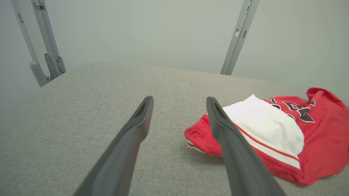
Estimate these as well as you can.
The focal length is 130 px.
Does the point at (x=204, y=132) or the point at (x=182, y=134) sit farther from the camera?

the point at (x=182, y=134)

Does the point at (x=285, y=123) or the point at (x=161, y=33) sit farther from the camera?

the point at (x=161, y=33)

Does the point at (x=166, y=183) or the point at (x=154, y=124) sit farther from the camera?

the point at (x=154, y=124)

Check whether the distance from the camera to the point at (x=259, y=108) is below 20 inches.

yep

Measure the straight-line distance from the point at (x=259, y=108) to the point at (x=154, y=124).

7.5 inches

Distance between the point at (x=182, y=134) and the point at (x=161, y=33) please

23.8 inches

